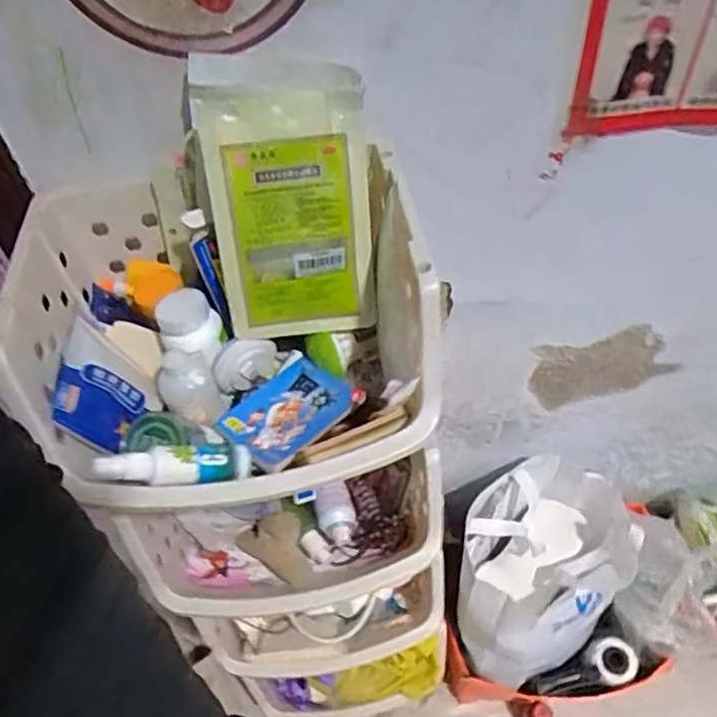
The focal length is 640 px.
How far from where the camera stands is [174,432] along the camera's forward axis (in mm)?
524

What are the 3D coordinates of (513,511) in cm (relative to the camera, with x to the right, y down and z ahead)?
(22.9, 22.6, 94.4)

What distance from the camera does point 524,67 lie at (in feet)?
1.790

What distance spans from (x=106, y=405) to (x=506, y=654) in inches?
27.25

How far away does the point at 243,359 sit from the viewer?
580 mm

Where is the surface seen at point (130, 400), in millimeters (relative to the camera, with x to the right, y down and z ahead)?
(-194, 36, 546)

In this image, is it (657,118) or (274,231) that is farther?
(657,118)

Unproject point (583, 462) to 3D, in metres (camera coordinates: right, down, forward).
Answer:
(0.356, 0.165, 1.009)

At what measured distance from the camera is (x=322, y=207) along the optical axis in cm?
52.6

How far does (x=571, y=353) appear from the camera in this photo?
0.827m

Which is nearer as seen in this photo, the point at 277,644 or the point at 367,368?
the point at 367,368

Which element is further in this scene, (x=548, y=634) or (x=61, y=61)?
(x=548, y=634)

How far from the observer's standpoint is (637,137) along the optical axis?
23.32 inches

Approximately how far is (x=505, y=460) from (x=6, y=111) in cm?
78.9

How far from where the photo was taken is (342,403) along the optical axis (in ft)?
1.797

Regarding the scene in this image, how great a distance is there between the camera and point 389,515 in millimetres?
728

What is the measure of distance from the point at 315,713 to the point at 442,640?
23.7 cm

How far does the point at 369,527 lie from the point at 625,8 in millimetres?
550

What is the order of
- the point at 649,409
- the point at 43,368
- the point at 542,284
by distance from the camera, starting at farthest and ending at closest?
the point at 649,409, the point at 542,284, the point at 43,368

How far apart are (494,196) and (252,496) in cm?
39.1

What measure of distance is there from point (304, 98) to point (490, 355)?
418 mm

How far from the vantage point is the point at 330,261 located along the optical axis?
545 mm

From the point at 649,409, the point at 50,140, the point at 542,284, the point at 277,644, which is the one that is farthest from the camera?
the point at 649,409
